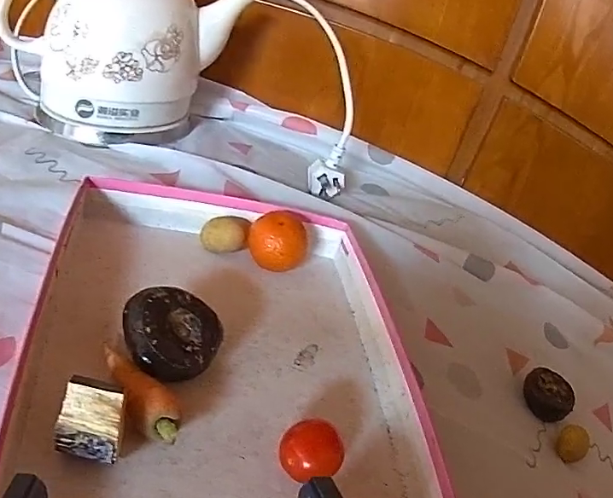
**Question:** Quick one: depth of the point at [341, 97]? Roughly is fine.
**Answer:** about 0.56 m

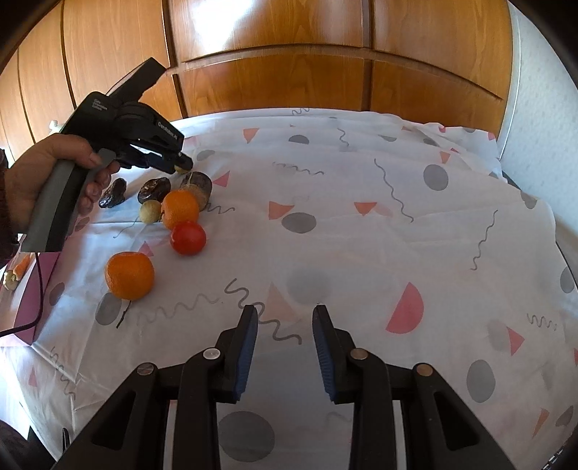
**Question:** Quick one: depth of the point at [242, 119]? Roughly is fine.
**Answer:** about 0.38 m

